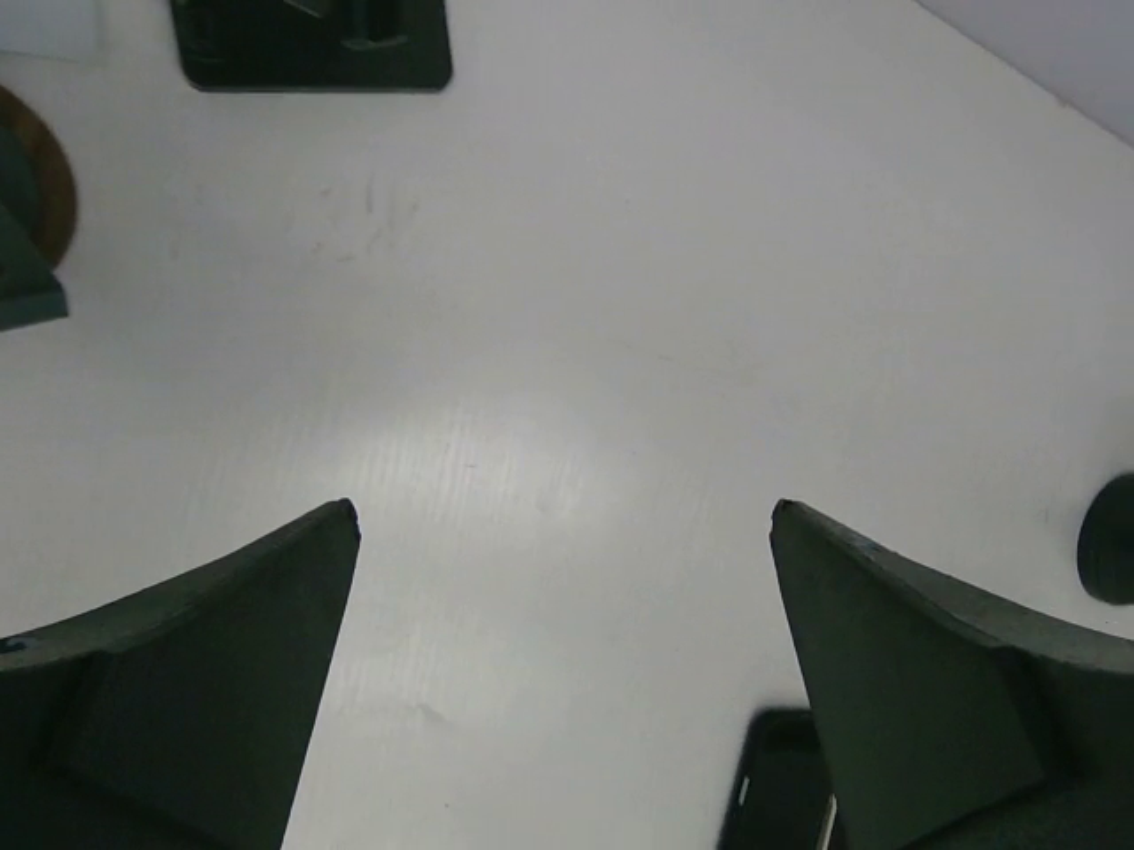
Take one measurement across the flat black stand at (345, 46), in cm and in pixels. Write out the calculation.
Real size ≈ 11.3 cm
Edge pixels: (178, 46), (449, 46)
Size in pixels = 449 - 178 = 271 px
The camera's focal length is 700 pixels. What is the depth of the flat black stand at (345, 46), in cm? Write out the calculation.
Depth = focal length * real size / size in pixels = 700 * 11.3 / 271 = 29.2 cm
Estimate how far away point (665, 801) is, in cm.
43.7
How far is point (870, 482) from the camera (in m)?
0.47
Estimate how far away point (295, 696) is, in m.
0.12
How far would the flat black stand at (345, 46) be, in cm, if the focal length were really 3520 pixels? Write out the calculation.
Depth = focal length * real size / size in pixels = 3520 * 11.3 / 271 = 146.8 cm
